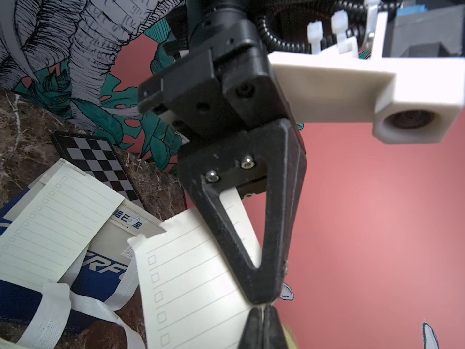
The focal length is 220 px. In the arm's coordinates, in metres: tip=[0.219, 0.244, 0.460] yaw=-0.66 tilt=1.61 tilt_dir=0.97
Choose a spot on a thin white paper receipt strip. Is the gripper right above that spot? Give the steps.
Thin white paper receipt strip: at (195, 304)
Going straight down, the gripper lands at: (203, 344)
Gap right in the picture ≈ -0.010 m
Gap up in the picture ≈ 0.014 m
Picture right, in the arm's axes = (cos(yaw), sin(yaw)) = (cos(-0.66), sin(-0.66)) = (0.790, -0.613)
Picture up, in the arm's axes = (-sin(yaw), cos(yaw)) = (0.613, 0.790)
Move = gap right · picture right + gap up · picture up = -0.010 · (0.790, -0.613) + 0.014 · (0.613, 0.790) = (0.001, 0.017) m
Goal = tip + move = (0.219, 0.244) + (0.001, 0.017) = (0.220, 0.261) m
Length of the move = √(0.001² + 0.017²) = 0.017 m
Lined up (within 0.02 m)? 0.017 < 0.02, so yes
